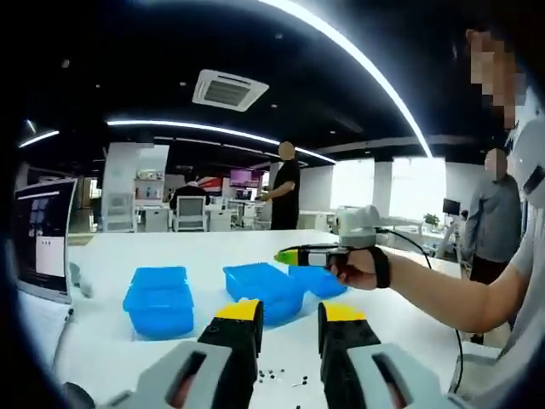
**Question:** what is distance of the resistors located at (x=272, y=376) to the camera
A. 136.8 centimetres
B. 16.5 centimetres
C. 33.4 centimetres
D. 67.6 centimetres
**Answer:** B

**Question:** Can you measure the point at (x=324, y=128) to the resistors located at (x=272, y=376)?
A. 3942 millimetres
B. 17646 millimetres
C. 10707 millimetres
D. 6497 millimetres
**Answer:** A

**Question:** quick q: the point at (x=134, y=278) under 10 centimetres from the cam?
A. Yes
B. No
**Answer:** B

